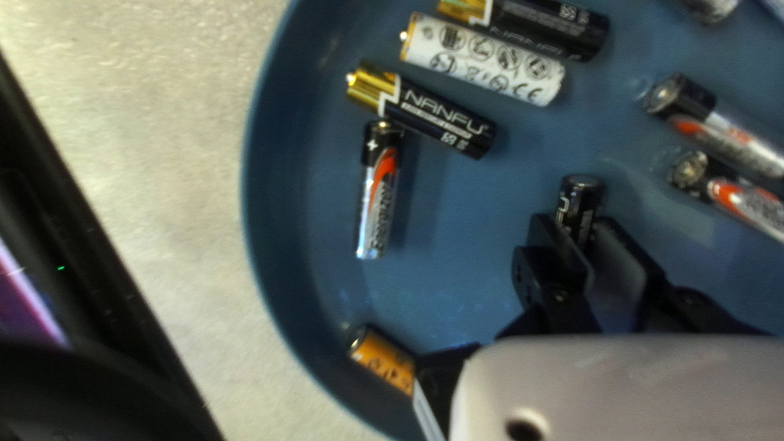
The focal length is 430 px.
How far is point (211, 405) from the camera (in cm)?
22.0
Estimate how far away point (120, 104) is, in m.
0.152
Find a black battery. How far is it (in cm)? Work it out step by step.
Location: (582, 195)
Opposite edges: (558, 203), (595, 214)
Span in the image = √((595 - 558)² + (214 - 203)²) = 39 px
Real span ≈ 1.3 cm
Depth = focal length · real span / span in the image = 430 · 1.3 / 39 = 14.3 cm
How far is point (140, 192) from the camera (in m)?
0.168
